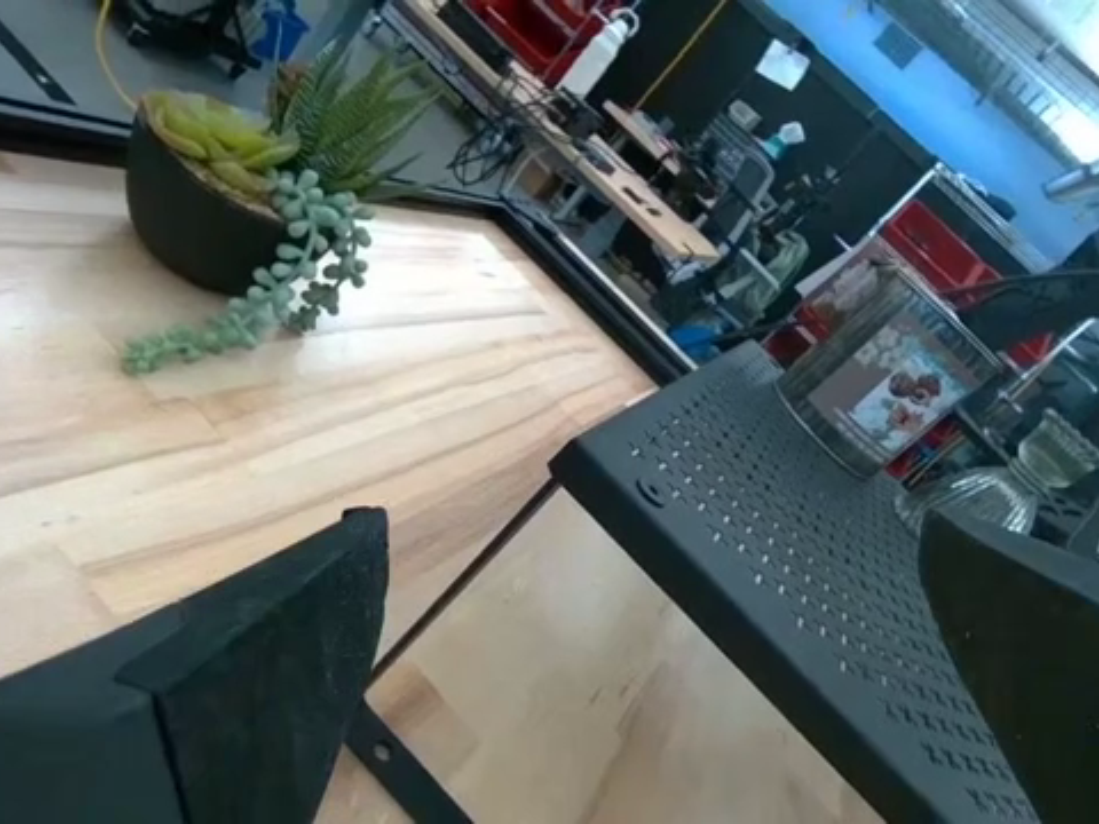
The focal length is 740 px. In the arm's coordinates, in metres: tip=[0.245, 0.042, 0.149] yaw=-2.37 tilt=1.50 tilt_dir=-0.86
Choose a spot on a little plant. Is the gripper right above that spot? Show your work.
Little plant: pixel (294, 159)
Going straight down, the gripper lands: below the image
Gap right in the image ≈ -0.135 m
Gap up in the image ≈ 0.277 m
Image right, in the arm's axes = (cos(yaw), sin(yaw)) = (cos(-2.37), sin(-2.37)) = (-0.717, -0.697)
Image up, in the arm's axes = (-sin(yaw), cos(yaw)) = (0.697, -0.717)
Move = gap right × image right + gap up × image up = -0.135 × (-0.717, -0.697) + 0.277 × (0.697, -0.717) = (0.290, -0.105) m
Target = tip + move = (0.245, 0.042) + (0.290, -0.105) = (0.535, -0.063) m
Length of the move = √(0.290² + (-0.105)²) = 0.308 m
Lined up (within 0.02 m)? 0.308 ≥ 0.02, so no
